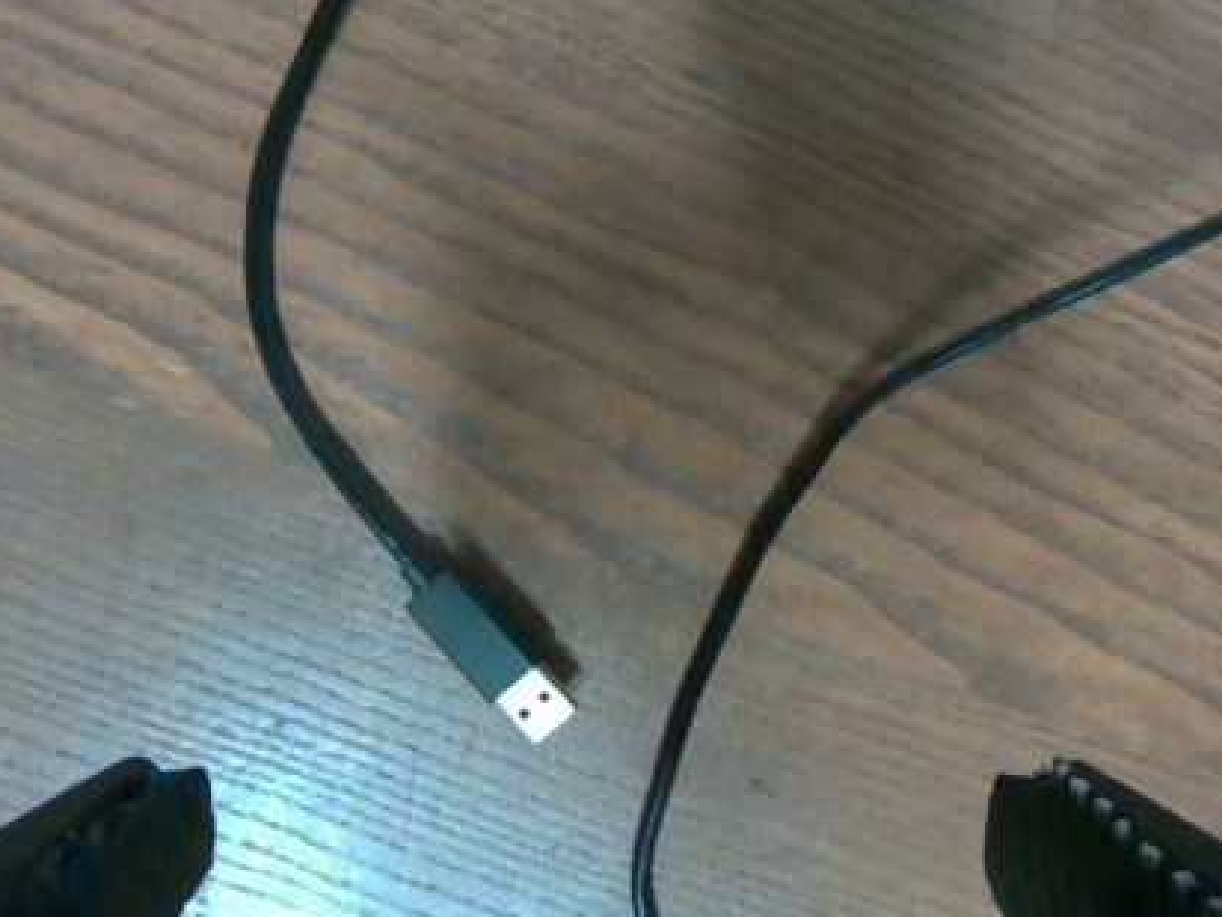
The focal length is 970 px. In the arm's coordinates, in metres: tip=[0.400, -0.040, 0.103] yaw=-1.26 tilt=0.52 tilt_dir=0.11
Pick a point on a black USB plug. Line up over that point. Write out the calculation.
Black USB plug: pixel (455, 612)
Spot straight below the gripper: (546, 670)
Gap right in the image ≈ -0.018 m
Gap up in the image ≈ 0.011 m
Image right, in the arm's axes = (cos(yaw), sin(yaw)) = (cos(-1.26), sin(-1.26)) = (0.306, -0.952)
Image up, in the arm's axes = (-sin(yaw), cos(yaw)) = (0.952, 0.306)
Move = gap right × image right + gap up × image up = -0.018 × (0.306, -0.952) + 0.011 × (0.952, 0.306) = (0.005, 0.021) m
Goal = tip + move = (0.400, -0.040) + (0.005, 0.021) = (0.405, -0.019) m
Distance to move = √(0.005² + 0.021²) = 0.022 m
Lined up before the move (within 0.02 m)? 0.022 ≥ 0.02, so no
